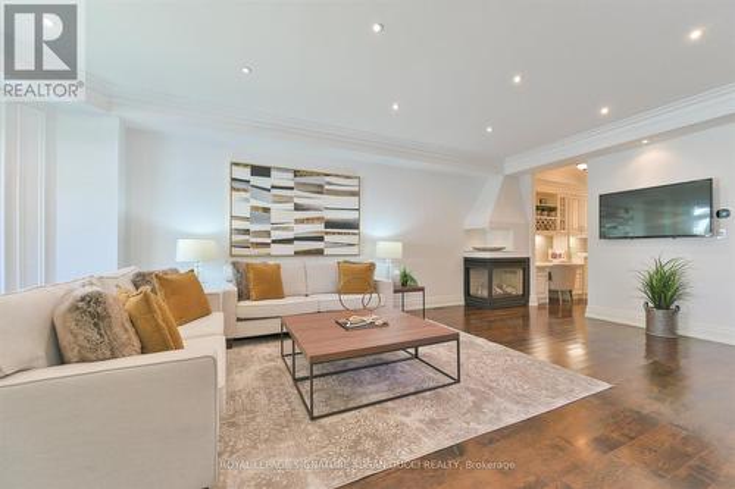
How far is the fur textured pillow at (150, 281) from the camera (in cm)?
243.8
